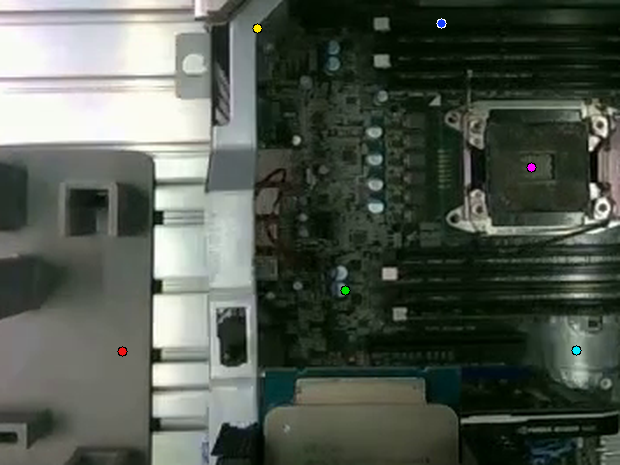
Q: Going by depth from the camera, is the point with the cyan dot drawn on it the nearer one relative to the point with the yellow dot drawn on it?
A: Nope.
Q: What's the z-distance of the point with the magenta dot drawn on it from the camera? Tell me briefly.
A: Depth: 386 millimetres.
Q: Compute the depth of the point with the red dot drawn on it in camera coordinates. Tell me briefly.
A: Around 401 millimetres.
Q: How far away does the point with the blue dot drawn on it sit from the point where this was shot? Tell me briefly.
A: Roughly 385 millimetres.
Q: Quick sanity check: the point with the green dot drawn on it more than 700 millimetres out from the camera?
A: Nope.
